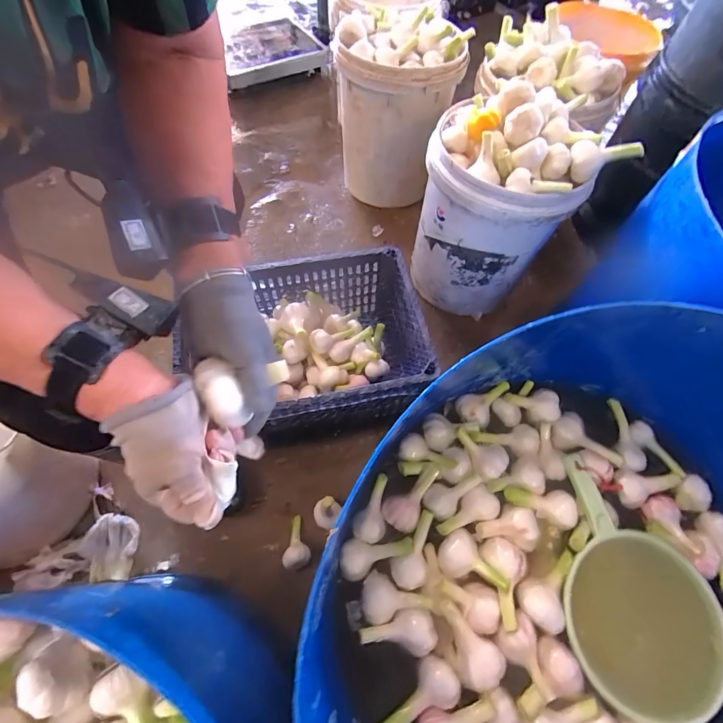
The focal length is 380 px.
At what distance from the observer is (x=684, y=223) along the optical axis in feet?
1.765

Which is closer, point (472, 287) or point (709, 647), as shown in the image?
point (709, 647)

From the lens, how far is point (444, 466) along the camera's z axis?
1.800 feet

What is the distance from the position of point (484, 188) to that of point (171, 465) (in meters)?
0.659

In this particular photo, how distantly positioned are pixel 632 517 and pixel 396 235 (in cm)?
89.9

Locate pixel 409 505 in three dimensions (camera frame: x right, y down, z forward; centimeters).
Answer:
(6.7, 20.0, 52.7)

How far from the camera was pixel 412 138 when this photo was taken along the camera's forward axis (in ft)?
3.213

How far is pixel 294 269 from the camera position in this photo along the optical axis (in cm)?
76.2

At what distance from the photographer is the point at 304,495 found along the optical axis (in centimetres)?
76.4

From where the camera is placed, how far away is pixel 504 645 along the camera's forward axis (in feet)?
1.534

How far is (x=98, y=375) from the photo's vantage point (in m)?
0.265

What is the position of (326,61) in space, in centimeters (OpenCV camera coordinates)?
(-13.7, -119.0, 150.0)

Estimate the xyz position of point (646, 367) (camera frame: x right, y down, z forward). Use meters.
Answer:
(0.523, 0.012, 0.695)

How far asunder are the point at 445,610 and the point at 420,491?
0.469 feet

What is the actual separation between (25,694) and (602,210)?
135.3 cm

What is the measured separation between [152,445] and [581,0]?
2695mm

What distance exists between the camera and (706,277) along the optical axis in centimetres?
51.0

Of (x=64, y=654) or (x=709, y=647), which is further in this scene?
(x=709, y=647)

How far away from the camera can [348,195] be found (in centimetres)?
121.4

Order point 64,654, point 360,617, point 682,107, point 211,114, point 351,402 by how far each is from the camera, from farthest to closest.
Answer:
point 682,107 > point 351,402 > point 360,617 > point 64,654 > point 211,114

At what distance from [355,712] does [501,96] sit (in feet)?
3.103

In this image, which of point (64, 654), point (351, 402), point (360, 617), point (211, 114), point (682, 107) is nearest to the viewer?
point (211, 114)

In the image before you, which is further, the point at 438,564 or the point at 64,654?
the point at 438,564
